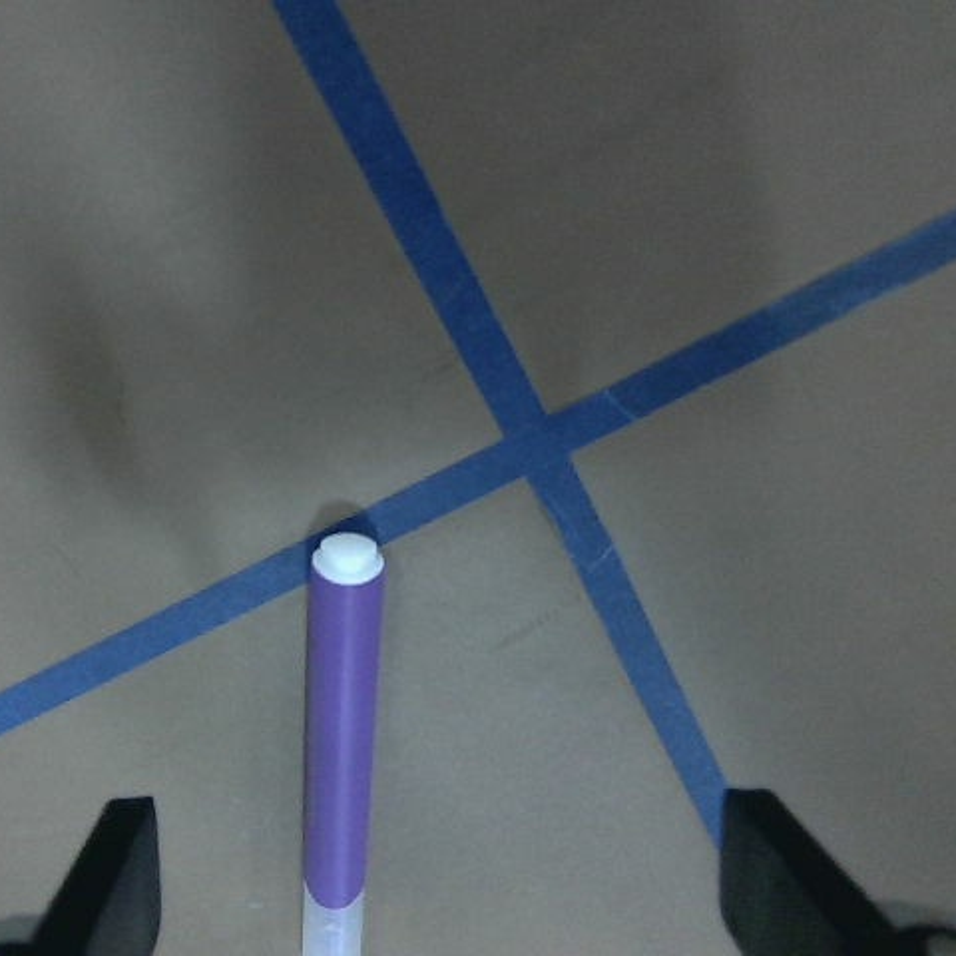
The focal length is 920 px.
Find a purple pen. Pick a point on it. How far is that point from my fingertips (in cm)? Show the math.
Where the fingertips would meet: at (433, 812), depth ≈ 16.0 cm
Purple pen: at (345, 582), depth ≈ 19.1 cm
Forward = object depth − fingertip depth = 19.1 − 16.0 = 3.1 cm
Right of the fingertips ≈ -1.6 cm
Down from the fingertips ≈ -3.7 cm
Distance = √(forward² + right² + down²) = √(3.1² + (-1.6)² + (-3.7)²) = 5.1 cm
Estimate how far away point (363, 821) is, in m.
0.22
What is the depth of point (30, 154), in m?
0.17
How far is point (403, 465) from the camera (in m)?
0.20
